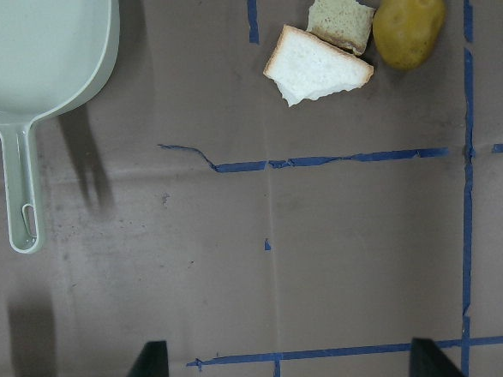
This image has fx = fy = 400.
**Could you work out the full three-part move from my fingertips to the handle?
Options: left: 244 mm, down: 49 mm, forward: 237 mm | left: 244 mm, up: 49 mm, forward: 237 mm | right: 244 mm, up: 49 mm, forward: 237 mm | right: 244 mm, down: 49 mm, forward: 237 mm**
left: 244 mm, up: 49 mm, forward: 237 mm

